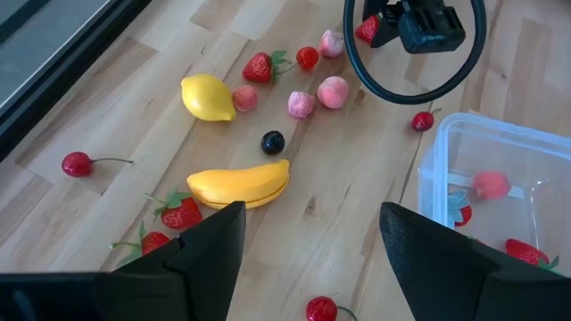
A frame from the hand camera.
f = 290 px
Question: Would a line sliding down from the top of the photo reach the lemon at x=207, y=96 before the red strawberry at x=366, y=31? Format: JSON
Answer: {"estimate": "no"}

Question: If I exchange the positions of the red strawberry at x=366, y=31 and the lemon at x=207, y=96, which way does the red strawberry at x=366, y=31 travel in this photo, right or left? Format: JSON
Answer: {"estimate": "left"}

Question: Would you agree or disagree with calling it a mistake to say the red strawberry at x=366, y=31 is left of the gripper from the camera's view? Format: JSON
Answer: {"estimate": "agree"}

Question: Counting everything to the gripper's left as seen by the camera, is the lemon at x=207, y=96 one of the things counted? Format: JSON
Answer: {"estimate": "yes"}

